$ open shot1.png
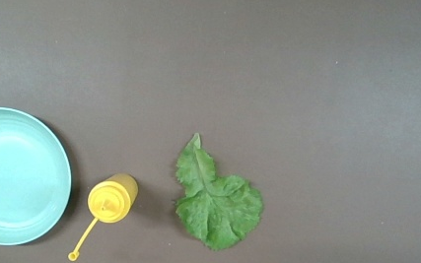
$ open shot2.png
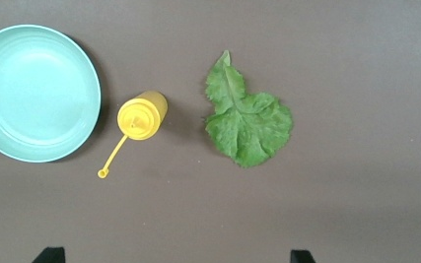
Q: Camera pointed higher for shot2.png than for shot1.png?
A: No.
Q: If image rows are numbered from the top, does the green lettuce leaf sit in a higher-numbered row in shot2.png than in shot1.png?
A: No.
